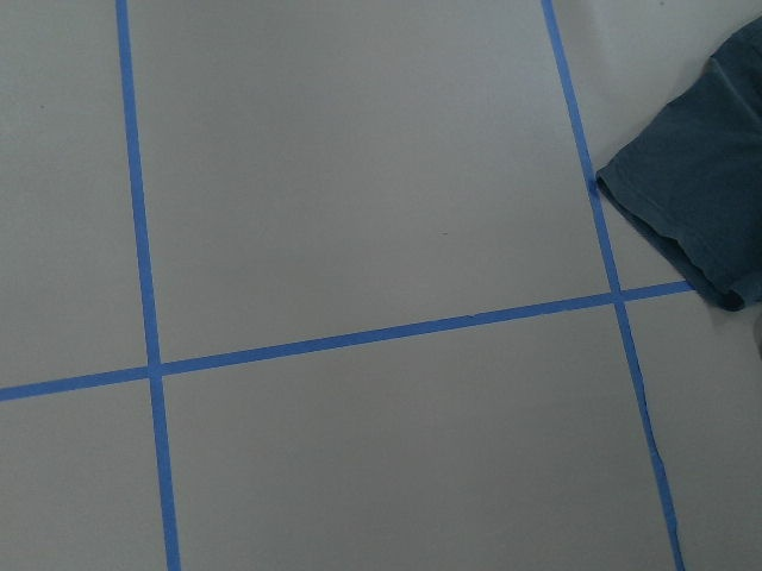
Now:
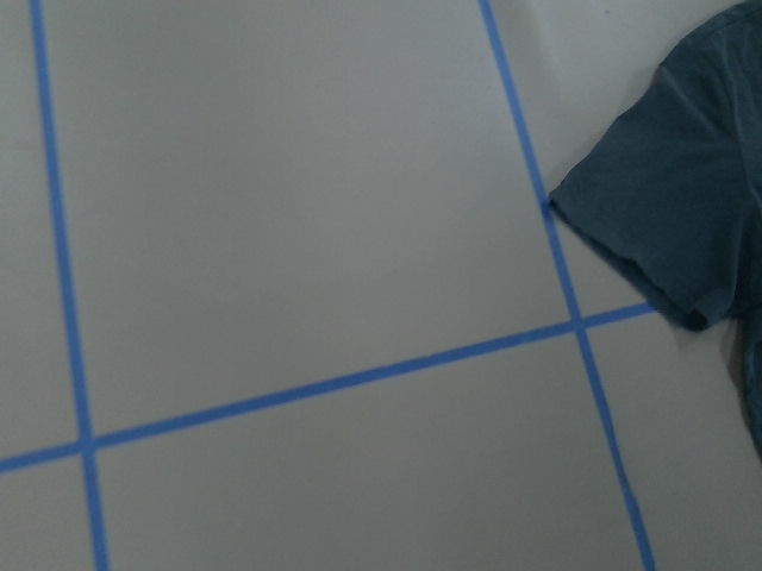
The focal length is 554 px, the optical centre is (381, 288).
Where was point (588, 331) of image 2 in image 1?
[627, 303]
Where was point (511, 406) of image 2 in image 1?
[548, 367]
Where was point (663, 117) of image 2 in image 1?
[712, 106]
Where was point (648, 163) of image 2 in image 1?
[694, 149]
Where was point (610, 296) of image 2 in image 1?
[650, 273]
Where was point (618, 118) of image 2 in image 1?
[668, 105]
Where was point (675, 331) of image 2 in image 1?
[711, 310]
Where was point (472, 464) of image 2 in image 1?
[508, 418]
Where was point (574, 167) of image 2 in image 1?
[622, 148]
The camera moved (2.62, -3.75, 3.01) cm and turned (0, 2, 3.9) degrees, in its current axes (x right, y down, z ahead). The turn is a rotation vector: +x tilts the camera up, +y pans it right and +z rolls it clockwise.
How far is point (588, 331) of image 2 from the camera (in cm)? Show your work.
Match in image 1: (627, 303)
Lens distortion: small
Corrected for the turn = (627, 303) rotated by (0, -2, -3.9) degrees = (605, 287)
Disparity in y = 287 − 331 = -44 px
Pixels from centre = 287 − 288 = -1 px
Depth = (focal length × move down − pixels from centre × move ahead) ÷ disparity = (554 × (-3.75) − (-1) × 3.01) ÷ (-44) = (-2077.5 − (-3.01)) ÷ (-44) = -2074.49 ÷ (-44) = 47.1 cm
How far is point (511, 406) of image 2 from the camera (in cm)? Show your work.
Match in image 1: (548, 367)
Lens distortion: small
Corrected for the turn = (548, 367) rotated by (0, -2, -3.9) degrees = (532, 355)
Disparity in y = 355 − 406 = -51 px
Pixels from centre = 355 − 288 = 67 px
Depth = (focal length × move down − pixels from centre × move ahead) ÷ disparity = (554 × (-3.75) − 67 × 3.01) ÷ (-51) = (-2077.5 − 201.67) ÷ (-51) = -2279.17 ÷ (-51) = 44.7 cm
